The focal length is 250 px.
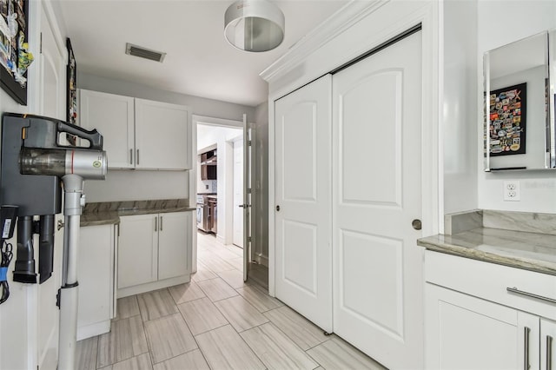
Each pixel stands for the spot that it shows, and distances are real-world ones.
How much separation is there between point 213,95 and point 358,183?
9.01 ft

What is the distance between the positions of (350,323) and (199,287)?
1864 mm

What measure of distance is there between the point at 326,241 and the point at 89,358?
1.89 meters

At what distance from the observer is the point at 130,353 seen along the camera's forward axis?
1811mm

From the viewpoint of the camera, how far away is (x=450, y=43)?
54.1 inches

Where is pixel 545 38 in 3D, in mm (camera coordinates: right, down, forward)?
(1412, -774, 1329)

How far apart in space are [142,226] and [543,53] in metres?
3.51

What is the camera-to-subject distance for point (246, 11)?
5.14 ft

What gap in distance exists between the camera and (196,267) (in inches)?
142

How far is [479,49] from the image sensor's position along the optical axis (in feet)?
5.20

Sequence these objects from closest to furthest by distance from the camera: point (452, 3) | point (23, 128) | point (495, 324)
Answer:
point (23, 128) → point (495, 324) → point (452, 3)

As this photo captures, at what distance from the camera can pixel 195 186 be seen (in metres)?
3.63

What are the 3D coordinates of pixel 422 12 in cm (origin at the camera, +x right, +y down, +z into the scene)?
(80, -95, 139)

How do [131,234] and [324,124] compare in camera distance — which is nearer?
[324,124]

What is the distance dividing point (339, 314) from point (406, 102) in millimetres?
1589

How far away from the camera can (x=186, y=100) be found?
11.9ft

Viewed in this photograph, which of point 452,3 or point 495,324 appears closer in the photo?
point 495,324

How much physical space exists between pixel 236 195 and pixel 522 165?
4.23 metres

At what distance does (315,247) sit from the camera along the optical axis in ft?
7.12

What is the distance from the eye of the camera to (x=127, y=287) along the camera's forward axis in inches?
108

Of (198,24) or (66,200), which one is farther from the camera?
(198,24)

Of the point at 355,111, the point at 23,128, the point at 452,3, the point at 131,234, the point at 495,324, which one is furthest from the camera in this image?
the point at 131,234

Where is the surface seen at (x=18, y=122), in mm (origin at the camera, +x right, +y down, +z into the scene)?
(-843, -202, 817)
